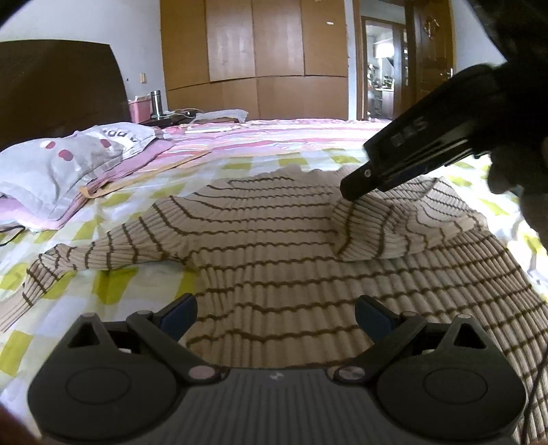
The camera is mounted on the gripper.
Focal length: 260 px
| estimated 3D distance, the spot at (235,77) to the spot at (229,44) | 33.5 cm. |
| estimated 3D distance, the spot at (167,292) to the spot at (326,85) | 234.7 cm. |
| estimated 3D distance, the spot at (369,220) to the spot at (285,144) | 51.0 cm. |
